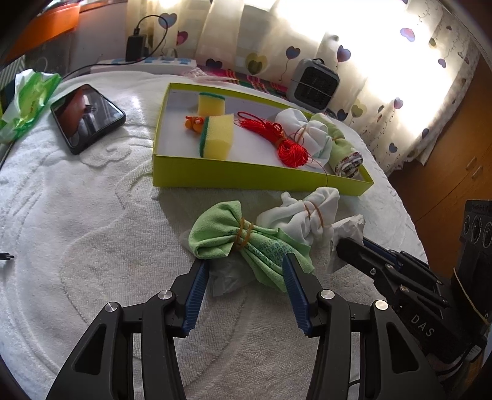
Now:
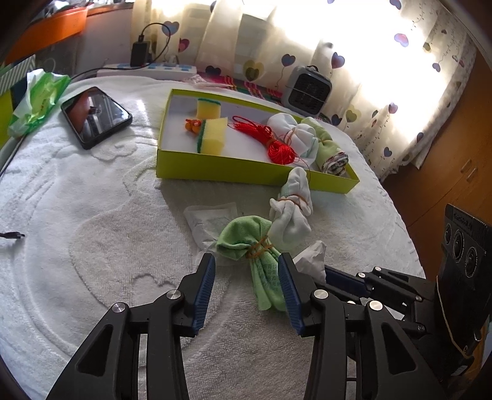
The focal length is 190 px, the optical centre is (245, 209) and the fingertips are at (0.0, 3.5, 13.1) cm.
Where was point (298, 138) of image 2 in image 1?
[310, 136]
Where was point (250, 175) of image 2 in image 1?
[261, 181]
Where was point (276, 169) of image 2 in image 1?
[291, 174]
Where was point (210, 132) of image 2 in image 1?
[214, 131]
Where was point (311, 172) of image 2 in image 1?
[327, 176]
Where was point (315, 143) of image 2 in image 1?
[328, 142]
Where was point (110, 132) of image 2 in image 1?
[101, 134]
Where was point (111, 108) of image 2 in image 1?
[107, 106]
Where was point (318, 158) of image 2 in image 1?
[331, 159]
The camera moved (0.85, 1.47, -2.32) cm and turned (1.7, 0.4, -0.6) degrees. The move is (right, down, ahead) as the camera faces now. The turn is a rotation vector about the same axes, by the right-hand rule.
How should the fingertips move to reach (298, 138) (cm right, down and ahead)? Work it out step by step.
In image 1: (310, 136)
Lens distortion: too large to triangulate
Depth ≈ 25.4 cm
Right of the camera ≈ 7.6 cm
Down from the camera ≈ -10.3 cm
From the fingertips = (right, down, depth) − fingertips = (7.6, -10.3, 25.4) − (0.0, 3.5, 13.1) = (7.6, -13.8, 12.3) cm
Between the fingers? no
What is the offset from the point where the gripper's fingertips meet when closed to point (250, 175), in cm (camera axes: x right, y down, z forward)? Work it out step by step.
In image 1: (261, 181)
Lens distortion: small
Corrected for the turn = (261, 181) rotated by (-1.7, -0.4, 0.6) degrees = (260, 187)
Disparity in y = 187 − 175 = 12 px
Pixels from centre = 187 − 209 = -22 px
Depth = (focal length × move down − pixels from centre × move ahead) ÷ disparity = (190 × 1.47 − (-22) × (-2.32)) ÷ 12 = (279.3 − 51.04) ÷ 12 = 228.26 ÷ 12 = 19.0 cm
Right of the camera = (x − centre x) × depth ÷ focal length = (250 − 245) × 19.0 ÷ 190 = 0.5 cm
Down from the camera = (y − centre y) × depth ÷ focal length = (175 − 209) × 19.0 ÷ 190 = -3.4 cm
From the fingertips = (right, down, depth) − fingertips = (0.5, -3.4, 19.0) − (0.0, 3.5, 13.1) = (0.5, -6.9, 5.9) cm
Between the fingers? no
